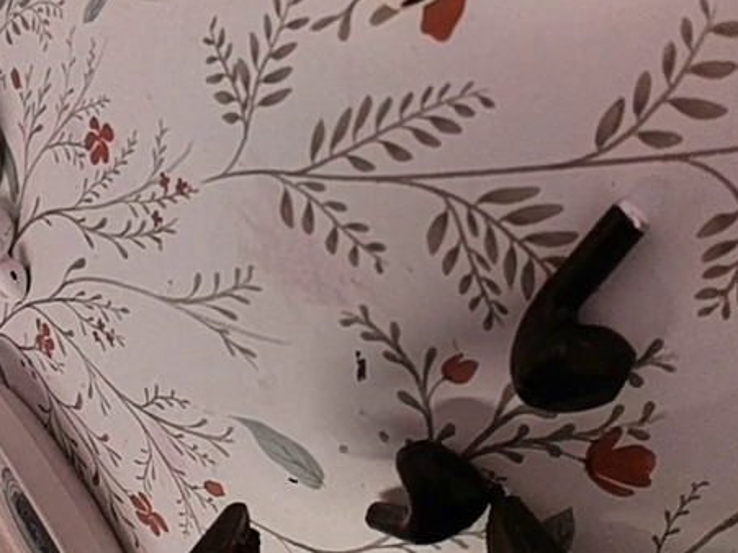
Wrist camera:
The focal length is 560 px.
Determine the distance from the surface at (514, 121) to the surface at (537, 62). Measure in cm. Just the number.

1.0

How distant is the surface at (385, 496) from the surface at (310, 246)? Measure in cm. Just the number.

5.4

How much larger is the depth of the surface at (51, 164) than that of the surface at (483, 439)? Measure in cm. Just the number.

5.7

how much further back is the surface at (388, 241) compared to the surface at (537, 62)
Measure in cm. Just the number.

2.1

